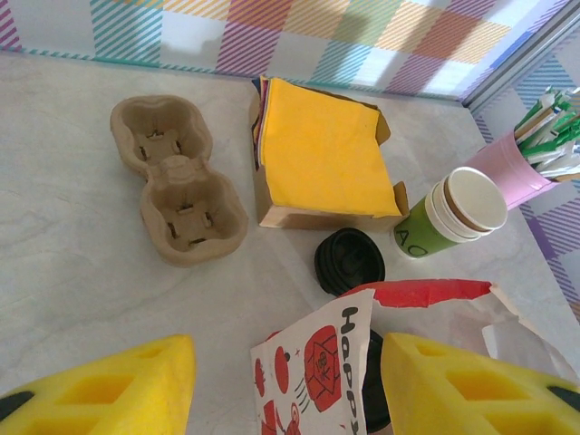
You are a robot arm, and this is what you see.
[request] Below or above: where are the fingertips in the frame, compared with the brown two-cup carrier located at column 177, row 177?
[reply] Below
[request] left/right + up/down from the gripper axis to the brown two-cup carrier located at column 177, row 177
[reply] 119 millimetres left; 58 millimetres down
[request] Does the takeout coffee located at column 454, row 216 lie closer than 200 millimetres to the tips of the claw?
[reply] Nope
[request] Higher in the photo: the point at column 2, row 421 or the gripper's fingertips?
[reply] The gripper's fingertips
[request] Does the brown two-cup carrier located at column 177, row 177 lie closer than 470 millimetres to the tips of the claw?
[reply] Yep
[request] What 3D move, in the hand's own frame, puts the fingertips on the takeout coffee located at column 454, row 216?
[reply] 202 millimetres right; 110 millimetres down; 312 millimetres forward
